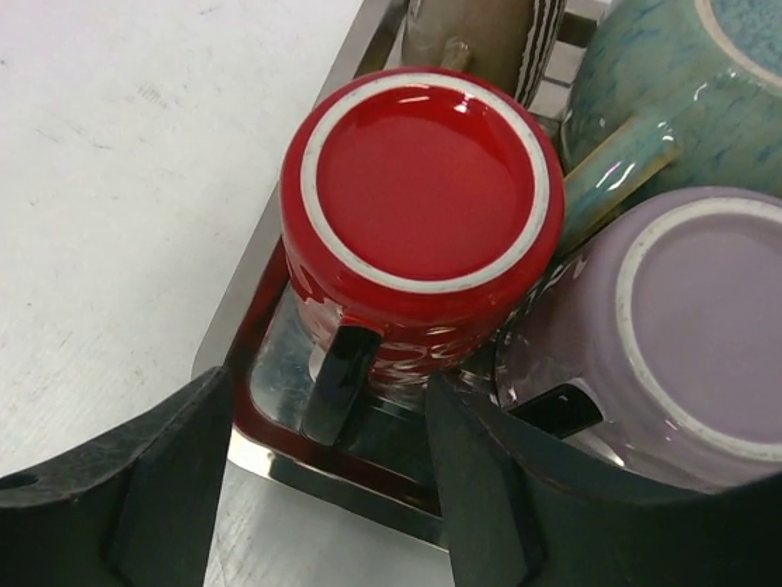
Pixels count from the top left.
**Which sideways move, left or right, gets the gripper away from the red mug located at (420, 191)?**
left

**Is a rightward move of the metal tray located at (376, 475) required to bring it in line with the stationary gripper? True or false?**
false

